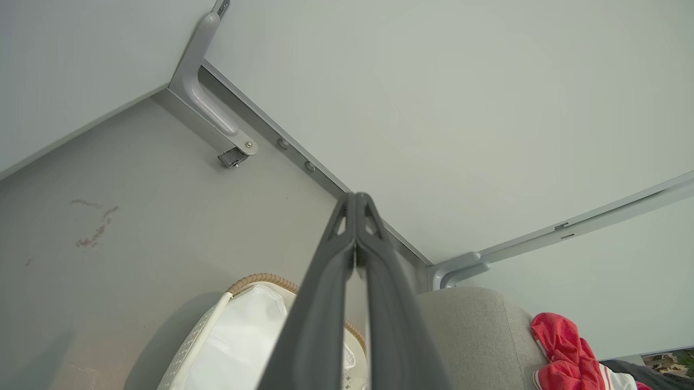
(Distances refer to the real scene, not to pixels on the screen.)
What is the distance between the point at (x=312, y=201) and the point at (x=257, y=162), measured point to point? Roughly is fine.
187 mm.

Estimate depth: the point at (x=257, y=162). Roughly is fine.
684 mm.

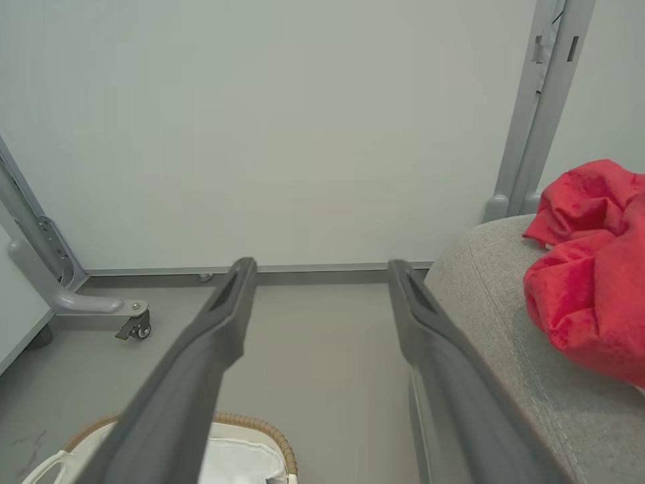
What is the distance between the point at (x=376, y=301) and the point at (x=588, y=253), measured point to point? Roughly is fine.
548 mm.

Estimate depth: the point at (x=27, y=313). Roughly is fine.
625 mm.

